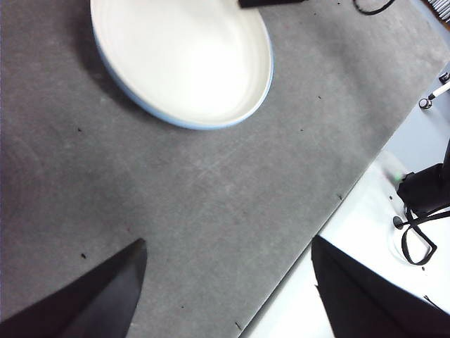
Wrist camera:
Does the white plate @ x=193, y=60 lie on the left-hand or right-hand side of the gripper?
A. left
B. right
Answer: A. left
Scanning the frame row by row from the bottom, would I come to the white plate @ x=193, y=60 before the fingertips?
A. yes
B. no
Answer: B. no
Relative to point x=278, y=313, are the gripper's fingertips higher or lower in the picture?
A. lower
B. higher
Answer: B. higher
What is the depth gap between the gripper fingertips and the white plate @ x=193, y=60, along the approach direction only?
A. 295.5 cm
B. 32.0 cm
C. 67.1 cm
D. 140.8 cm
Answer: B. 32.0 cm
